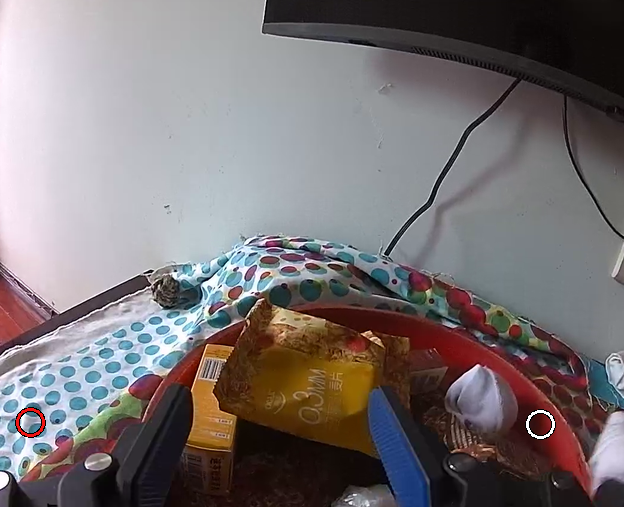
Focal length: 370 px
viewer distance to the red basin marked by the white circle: 9.8 in
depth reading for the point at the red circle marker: 12.3 in
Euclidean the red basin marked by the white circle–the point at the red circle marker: 21.7 in
